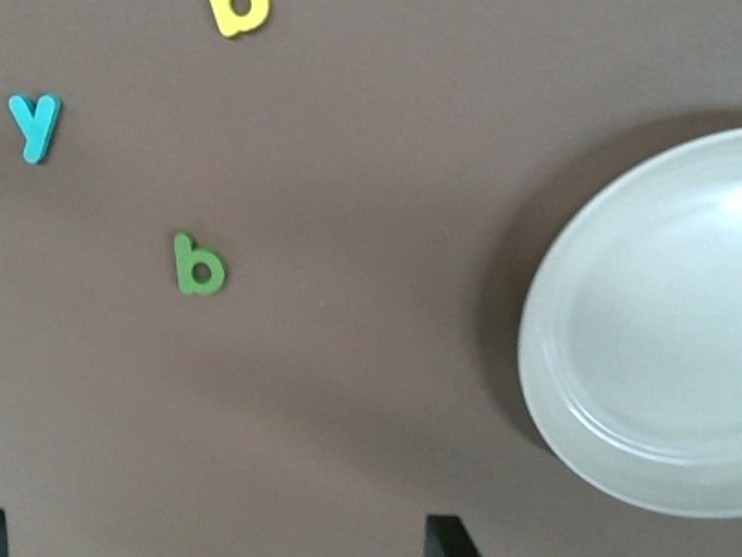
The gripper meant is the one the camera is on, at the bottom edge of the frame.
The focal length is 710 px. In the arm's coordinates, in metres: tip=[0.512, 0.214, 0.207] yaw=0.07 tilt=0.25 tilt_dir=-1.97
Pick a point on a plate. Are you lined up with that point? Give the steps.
Plate: at (687, 337)
Going straight down, the gripper lands at: (290, 252)
Offset right in the picture ~ 0.198 m
Offset up in the picture ~ -0.038 m
Picture right, in the arm's axes = (cos(yaw), sin(yaw)) = (cos(0.07), sin(0.07)) = (0.998, 0.070)
Picture up, in the arm's axes = (-sin(yaw), cos(yaw)) = (-0.070, 0.998)
Move = offset right * picture right + offset up * picture up = 0.198 * (0.998, 0.070) + (-0.038) * (-0.070, 0.998) = (0.200, -0.024) m
Goal = tip + move = (0.512, 0.214) + (0.200, -0.024) = (0.712, 0.190) m
Length of the move = sqrt(0.200**2 + (-0.024)**2) = 0.201 m
Lined up (within 0.02 m)? 0.201 >= 0.02, so no
